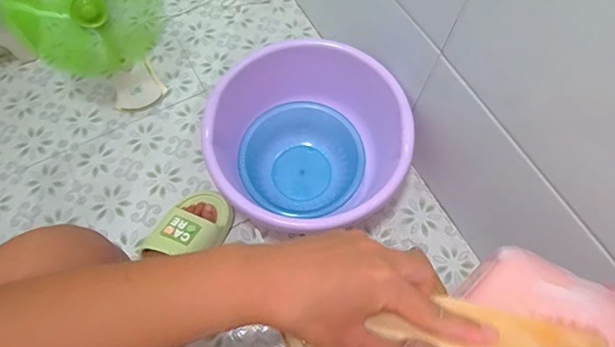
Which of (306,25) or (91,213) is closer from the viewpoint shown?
(91,213)

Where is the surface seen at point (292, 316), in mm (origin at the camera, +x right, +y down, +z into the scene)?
(-9, 83, 269)

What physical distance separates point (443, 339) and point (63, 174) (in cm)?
81.5

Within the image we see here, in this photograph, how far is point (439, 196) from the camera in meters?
0.852

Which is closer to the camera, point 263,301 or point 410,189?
point 263,301

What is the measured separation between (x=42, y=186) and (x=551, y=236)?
0.937 meters

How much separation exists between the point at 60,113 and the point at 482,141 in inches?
34.11

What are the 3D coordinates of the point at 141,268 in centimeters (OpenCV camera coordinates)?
(-10.4, 5.8, 28.2)

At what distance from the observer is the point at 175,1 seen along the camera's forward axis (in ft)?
3.366

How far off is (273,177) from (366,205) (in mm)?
239

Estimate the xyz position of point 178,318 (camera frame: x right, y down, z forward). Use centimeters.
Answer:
(-7.6, 8.4, 26.5)

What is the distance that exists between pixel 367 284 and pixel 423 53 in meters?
0.786

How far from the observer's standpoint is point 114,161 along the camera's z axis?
0.882m

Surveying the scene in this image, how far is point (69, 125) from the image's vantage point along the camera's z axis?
0.921 m

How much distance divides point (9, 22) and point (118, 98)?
28.2 cm

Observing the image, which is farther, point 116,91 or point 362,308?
point 116,91

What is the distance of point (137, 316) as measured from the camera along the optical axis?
0.266 m

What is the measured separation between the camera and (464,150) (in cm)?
82.5

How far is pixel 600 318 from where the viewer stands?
0.318 m

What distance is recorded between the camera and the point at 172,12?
1.019m

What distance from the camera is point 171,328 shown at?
26.7 centimetres

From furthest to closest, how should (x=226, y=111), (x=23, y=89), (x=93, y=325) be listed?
(x=23, y=89)
(x=226, y=111)
(x=93, y=325)

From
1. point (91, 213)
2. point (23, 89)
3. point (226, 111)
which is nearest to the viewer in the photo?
point (226, 111)
